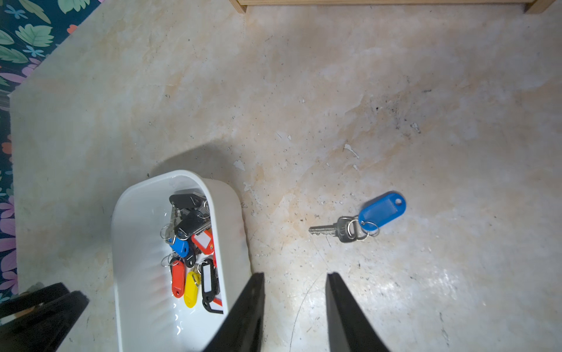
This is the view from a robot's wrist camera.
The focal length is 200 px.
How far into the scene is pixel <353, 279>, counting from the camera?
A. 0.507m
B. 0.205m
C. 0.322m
B
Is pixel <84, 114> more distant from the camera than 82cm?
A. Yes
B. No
B
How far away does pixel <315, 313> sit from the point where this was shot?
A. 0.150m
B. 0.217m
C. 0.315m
B
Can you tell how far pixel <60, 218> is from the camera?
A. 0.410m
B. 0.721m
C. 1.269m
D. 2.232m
A
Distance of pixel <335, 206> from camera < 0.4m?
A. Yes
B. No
A
